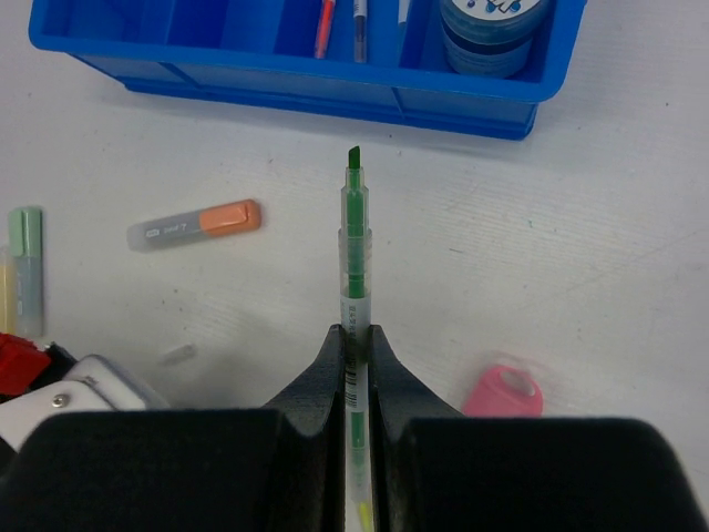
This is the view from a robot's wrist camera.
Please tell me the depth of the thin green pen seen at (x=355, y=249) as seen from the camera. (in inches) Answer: 5.2 inches.
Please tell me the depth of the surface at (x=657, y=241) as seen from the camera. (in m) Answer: 0.277 meters.
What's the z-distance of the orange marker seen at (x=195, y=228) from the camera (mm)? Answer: 341 millimeters.
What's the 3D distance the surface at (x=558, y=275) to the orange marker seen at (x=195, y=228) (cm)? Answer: 27.0 centimeters.
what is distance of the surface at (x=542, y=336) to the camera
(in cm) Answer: 29.3 centimeters.
